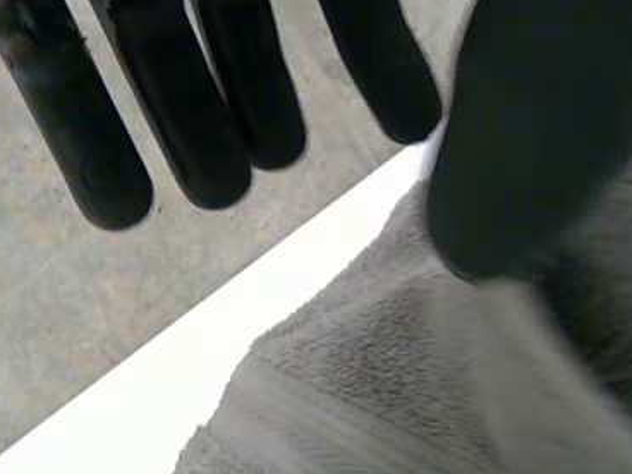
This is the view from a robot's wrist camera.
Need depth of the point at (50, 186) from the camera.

Its depth is about 63.8 cm.

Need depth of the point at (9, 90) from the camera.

Its depth is about 62.0 cm.

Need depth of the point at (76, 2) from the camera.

Its depth is about 62.8 cm.

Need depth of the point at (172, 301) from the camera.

Its depth is about 67.9 cm.

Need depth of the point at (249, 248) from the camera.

Its depth is about 69.5 cm.

